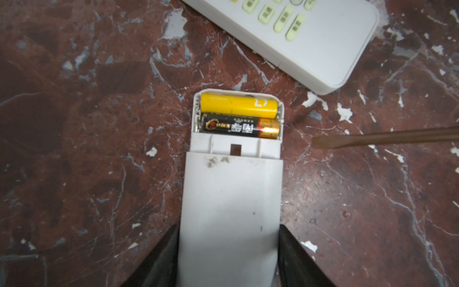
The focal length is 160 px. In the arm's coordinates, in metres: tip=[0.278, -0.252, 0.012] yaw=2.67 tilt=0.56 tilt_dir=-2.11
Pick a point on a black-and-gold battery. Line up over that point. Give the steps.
Black-and-gold battery: pixel (243, 126)
Going straight down, the gripper lands at: (227, 236)
Offset right in the picture ≈ 0.008 m
Offset up in the picture ≈ 0.058 m
Picture right, in the arm's axes = (cos(yaw), sin(yaw)) = (cos(2.67), sin(2.67)) = (-0.891, 0.454)
Picture up, in the arm's axes = (-sin(yaw), cos(yaw)) = (-0.454, -0.891)
Move = offset right · picture right + offset up · picture up = 0.008 · (-0.891, 0.454) + 0.058 · (-0.454, -0.891) = (-0.033, -0.048) m
Target = tip + move = (0.278, -0.252) + (-0.033, -0.048) = (0.245, -0.300) m
Length of the move = √((-0.033)² + (-0.048)²) = 0.058 m
Already lined up (within 0.02 m)? 0.058 ≥ 0.02, so no
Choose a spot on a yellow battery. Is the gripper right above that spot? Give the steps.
Yellow battery: pixel (244, 106)
Going straight down, the gripper lands at: (227, 236)
Offset right in the picture ≈ 0.010 m
Offset up in the picture ≈ 0.069 m
Picture right, in the arm's axes = (cos(yaw), sin(yaw)) = (cos(2.67), sin(2.67)) = (-0.891, 0.454)
Picture up, in the arm's axes = (-sin(yaw), cos(yaw)) = (-0.454, -0.891)
Move = offset right · picture right + offset up · picture up = 0.010 · (-0.891, 0.454) + 0.069 · (-0.454, -0.891) = (-0.040, -0.057) m
Target = tip + move = (0.278, -0.252) + (-0.040, -0.057) = (0.238, -0.309) m
Length of the move = √((-0.040)² + (-0.057)²) = 0.070 m
Lined up (within 0.02 m)? 0.070 ≥ 0.02, so no
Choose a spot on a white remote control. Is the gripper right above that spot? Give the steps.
White remote control: pixel (311, 36)
Going straight down, the gripper lands at: (227, 236)
Offset right in the picture ≈ 0.047 m
Offset up in the picture ≈ 0.106 m
Picture right, in the arm's axes = (cos(yaw), sin(yaw)) = (cos(2.67), sin(2.67)) = (-0.891, 0.454)
Picture up, in the arm's axes = (-sin(yaw), cos(yaw)) = (-0.454, -0.891)
Move = offset right · picture right + offset up · picture up = 0.047 · (-0.891, 0.454) + 0.106 · (-0.454, -0.891) = (-0.090, -0.073) m
Target = tip + move = (0.278, -0.252) + (-0.090, -0.073) = (0.188, -0.325) m
Length of the move = √((-0.090)² + (-0.073)²) = 0.116 m
Lined up (within 0.02 m)? 0.116 ≥ 0.02, so no
